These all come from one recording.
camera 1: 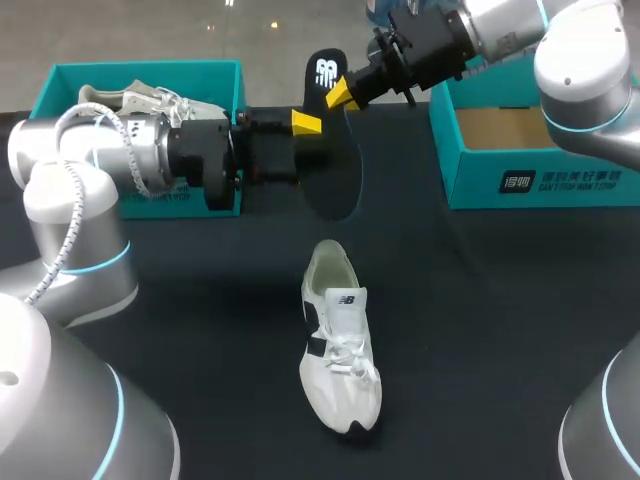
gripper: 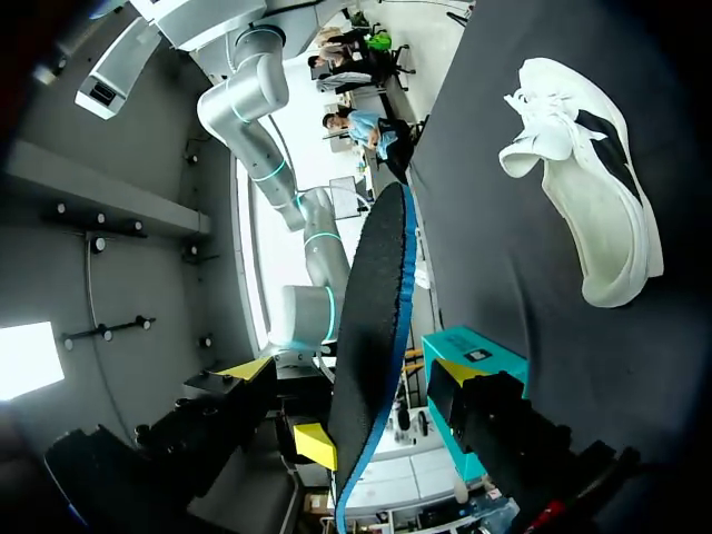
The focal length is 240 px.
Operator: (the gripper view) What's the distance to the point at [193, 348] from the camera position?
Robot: 2.45 meters
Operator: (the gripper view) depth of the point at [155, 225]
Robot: 1.79 meters
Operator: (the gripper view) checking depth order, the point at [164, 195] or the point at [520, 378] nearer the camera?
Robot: The point at [520, 378]
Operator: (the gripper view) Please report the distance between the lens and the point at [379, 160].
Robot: 2.49 meters
